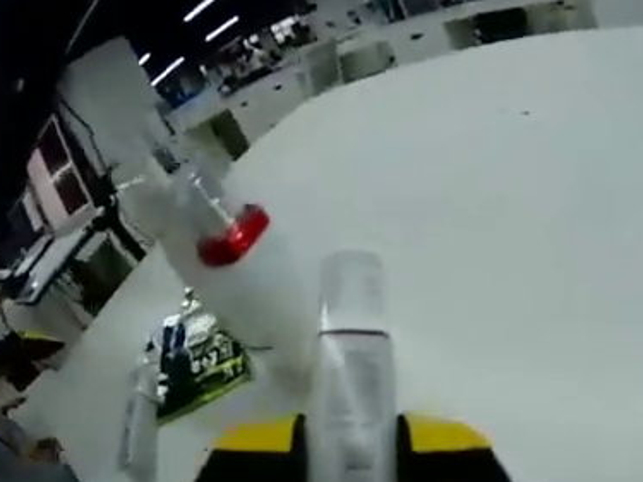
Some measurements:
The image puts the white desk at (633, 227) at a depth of 7.5 inches.
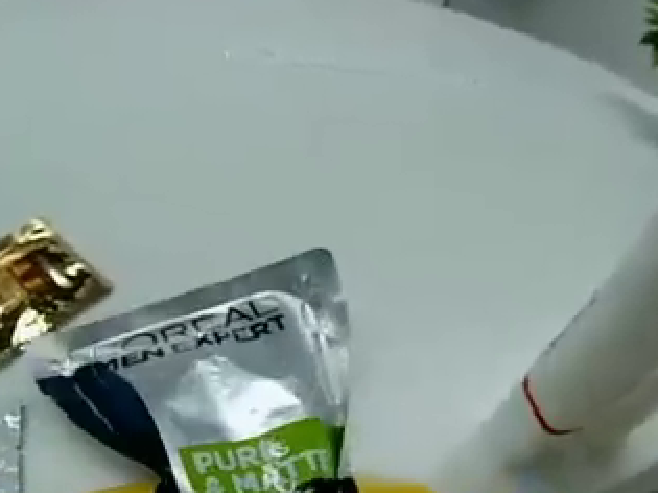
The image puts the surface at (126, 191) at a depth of 8.2 inches.
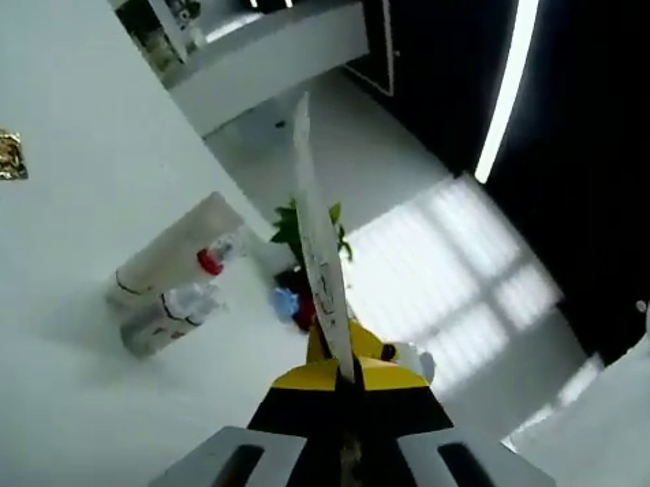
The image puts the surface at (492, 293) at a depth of 85.3 inches.
